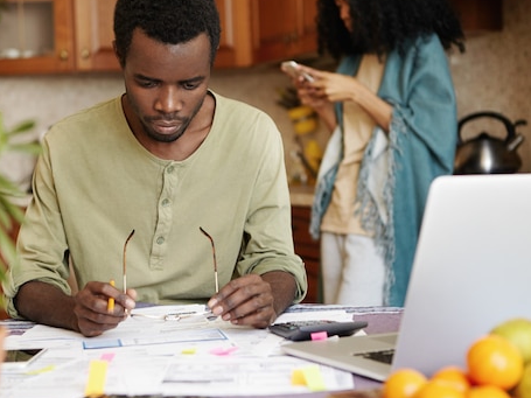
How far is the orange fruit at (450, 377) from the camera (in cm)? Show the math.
Edge pixels: (434, 373), (471, 385)
Actual size across the line of sight: about 3.6 cm
Apparent size = sqrt((471 - 434)^2 + (385 - 373)^2) = 39 px
Focal length: about 960 px
Depth = focal length * actual size / apparent size = 960 * 3.6 / 39 = 88.6 cm
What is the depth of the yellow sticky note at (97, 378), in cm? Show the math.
Edge pixels: (99, 359), (93, 396)
Actual size across the line of sight: about 4.3 cm
Apparent size = sqrt((99 - 93)^2 + (396 - 359)^2) = 37 px
Depth = focal length * actual size / apparent size = 960 * 4.3 / 37 = 111.6 cm
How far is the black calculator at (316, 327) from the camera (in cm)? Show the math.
Edge pixels: (270, 331), (366, 326)
Actual size across the line of sight: about 14.2 cm
Apparent size = sqrt((366 - 270)^2 + (331 - 326)^2) = 96 px
Depth = focal length * actual size / apparent size = 960 * 14.2 / 96 = 142.0 cm
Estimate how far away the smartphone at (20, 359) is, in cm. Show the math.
Edge pixels: (5, 353), (45, 350)
Actual size across the line of sight: about 5.4 cm
Apparent size = sqrt((45 - 5)^2 + (353 - 350)^2) = 40 px
Depth = focal length * actual size / apparent size = 960 * 5.4 / 40 = 129.6 cm
